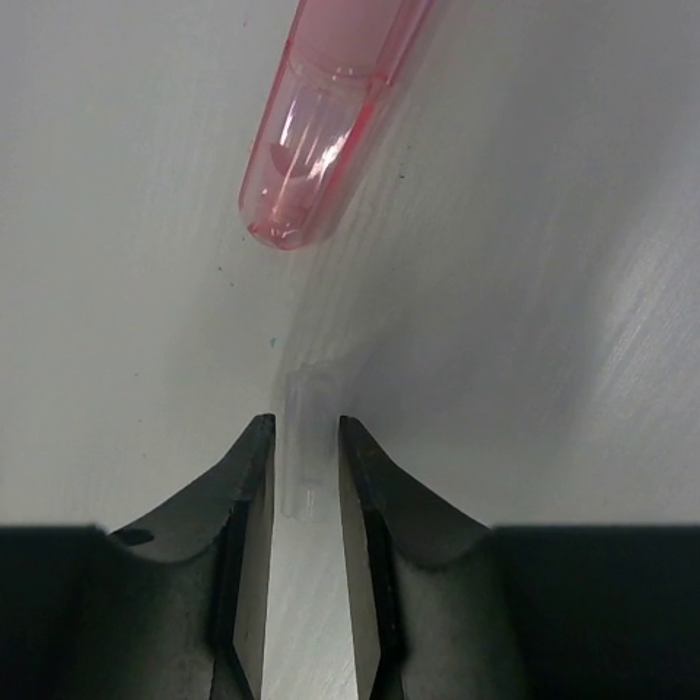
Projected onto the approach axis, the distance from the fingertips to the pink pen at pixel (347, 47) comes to 43 millimetres.
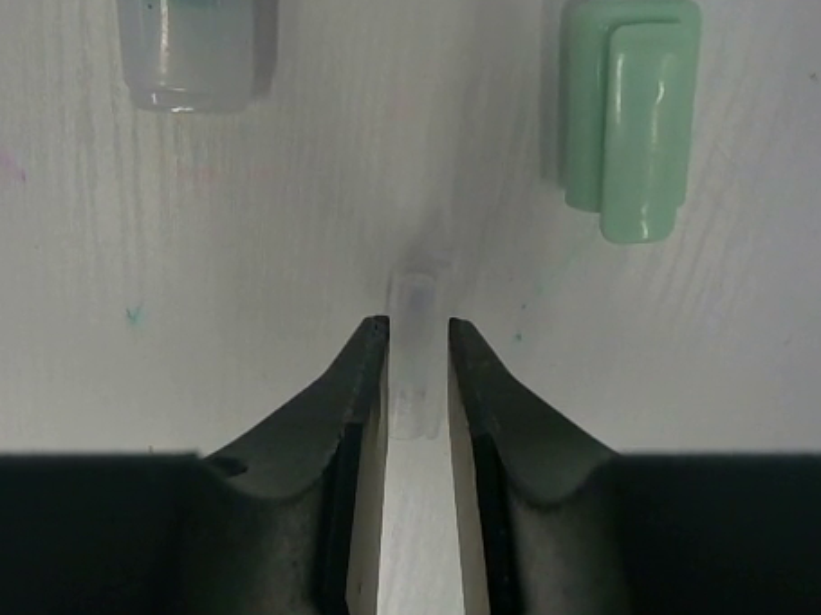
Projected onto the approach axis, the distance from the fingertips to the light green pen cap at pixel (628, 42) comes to 24 millimetres.
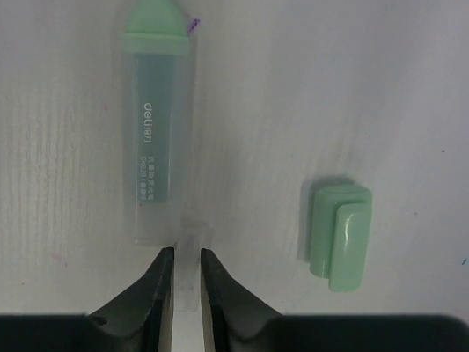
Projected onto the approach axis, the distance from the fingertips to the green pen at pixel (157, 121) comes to 25 millimetres.
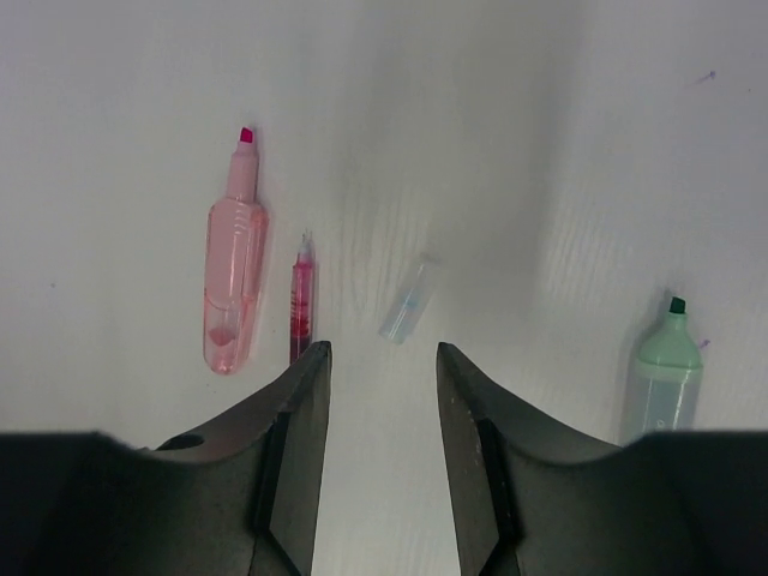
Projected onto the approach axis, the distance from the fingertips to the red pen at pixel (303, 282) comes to 60 millimetres.
